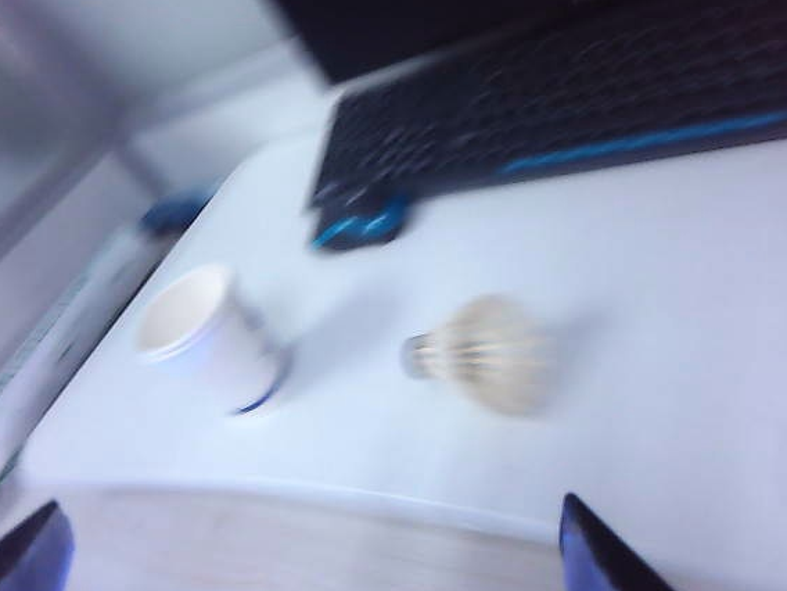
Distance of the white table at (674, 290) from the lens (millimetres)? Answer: 337 millimetres.
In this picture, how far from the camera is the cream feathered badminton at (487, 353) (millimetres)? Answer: 355 millimetres.
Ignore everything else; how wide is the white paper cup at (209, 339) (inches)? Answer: 2.5 inches.
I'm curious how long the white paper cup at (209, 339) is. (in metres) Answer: 0.101 metres.
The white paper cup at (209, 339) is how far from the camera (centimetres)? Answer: 38.1 centimetres.
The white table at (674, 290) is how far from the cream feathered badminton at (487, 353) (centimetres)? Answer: 10.4 centimetres.
